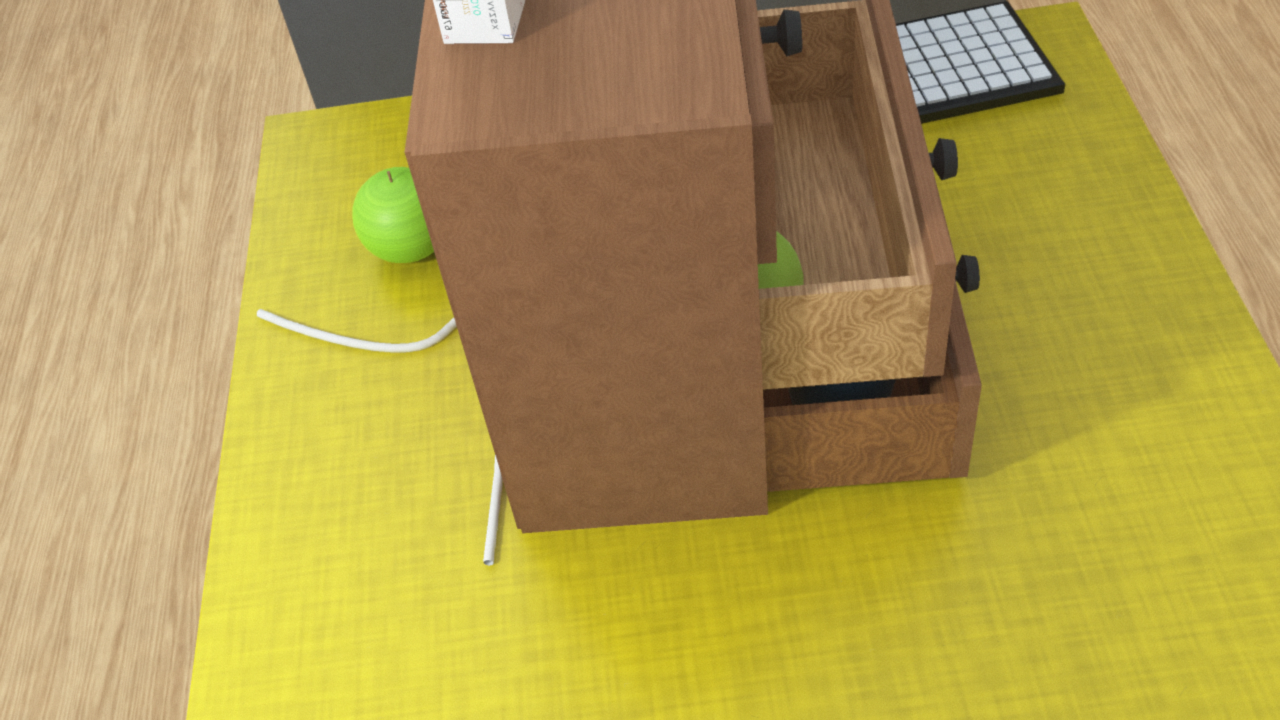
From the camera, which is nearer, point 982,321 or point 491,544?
point 491,544

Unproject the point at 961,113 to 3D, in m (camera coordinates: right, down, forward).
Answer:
(0.279, -0.214, 1.157)

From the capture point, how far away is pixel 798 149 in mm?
969

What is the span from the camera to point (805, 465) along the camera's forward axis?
0.89m

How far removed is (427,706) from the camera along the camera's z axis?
843mm

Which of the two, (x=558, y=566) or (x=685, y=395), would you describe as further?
(x=558, y=566)

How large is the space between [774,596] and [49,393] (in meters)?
1.57

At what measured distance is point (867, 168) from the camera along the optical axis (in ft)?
3.11

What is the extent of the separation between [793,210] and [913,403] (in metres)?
0.17

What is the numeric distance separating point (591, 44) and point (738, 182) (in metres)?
0.11

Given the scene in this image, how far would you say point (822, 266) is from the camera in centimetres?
89.1

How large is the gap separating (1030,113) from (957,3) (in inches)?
15.63

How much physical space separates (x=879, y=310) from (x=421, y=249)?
0.44m

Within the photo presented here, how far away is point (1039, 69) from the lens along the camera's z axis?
116.5cm

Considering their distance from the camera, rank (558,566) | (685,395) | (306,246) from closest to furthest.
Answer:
(685,395) < (558,566) < (306,246)

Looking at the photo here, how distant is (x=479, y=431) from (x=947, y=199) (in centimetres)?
42.9

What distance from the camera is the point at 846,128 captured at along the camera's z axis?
3.213 ft

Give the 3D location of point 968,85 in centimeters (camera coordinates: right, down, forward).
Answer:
(28.6, -23.9, 116.0)

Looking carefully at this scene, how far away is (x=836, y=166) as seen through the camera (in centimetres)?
95.3

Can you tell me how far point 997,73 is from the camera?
1.17 m

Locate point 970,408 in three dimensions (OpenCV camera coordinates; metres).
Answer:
(0.210, 0.031, 0.848)

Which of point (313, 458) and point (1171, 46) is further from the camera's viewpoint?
point (1171, 46)

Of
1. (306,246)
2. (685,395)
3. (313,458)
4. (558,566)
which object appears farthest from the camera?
(306,246)
